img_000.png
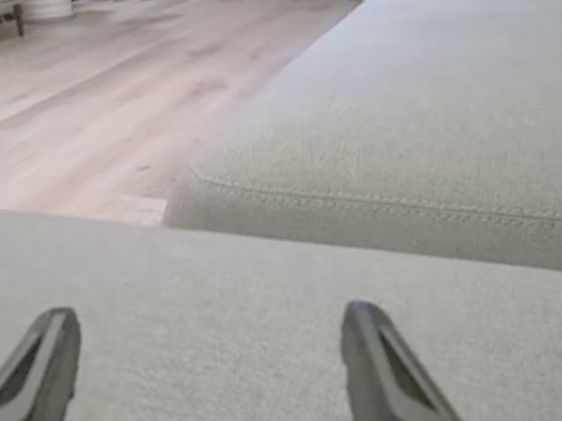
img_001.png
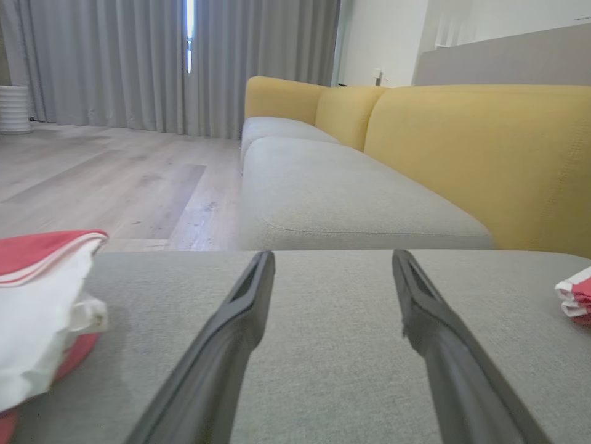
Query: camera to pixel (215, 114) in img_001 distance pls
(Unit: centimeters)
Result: Pixel (215, 114) in img_001 sits about 342.6 cm away.
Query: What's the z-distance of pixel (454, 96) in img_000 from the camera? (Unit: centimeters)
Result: 57.2 cm from the camera.
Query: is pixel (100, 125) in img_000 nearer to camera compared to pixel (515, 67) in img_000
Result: no
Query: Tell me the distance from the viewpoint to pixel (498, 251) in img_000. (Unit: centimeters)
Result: Depth: 44.7 cm.
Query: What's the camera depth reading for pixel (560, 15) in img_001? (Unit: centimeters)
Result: Depth: 107.5 cm.
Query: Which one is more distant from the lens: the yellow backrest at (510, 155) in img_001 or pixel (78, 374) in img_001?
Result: The yellow backrest at (510, 155) in img_001 is more distant.
